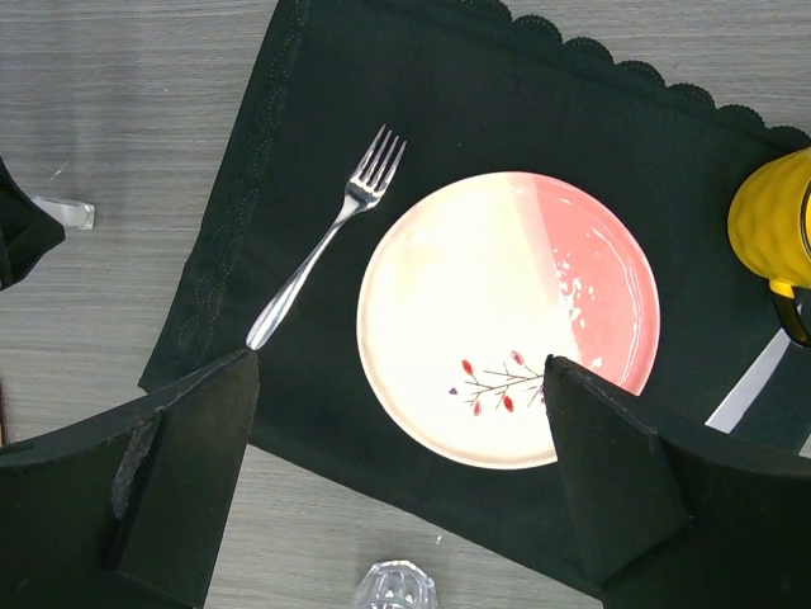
Suppose the yellow mug were carried across to the other side of the gripper. Would the gripper then be to the left of it, as the camera sees it?
Answer: no
From which side should air be blown at the yellow mug to move it toward the photo's middle, right or left?
Answer: right
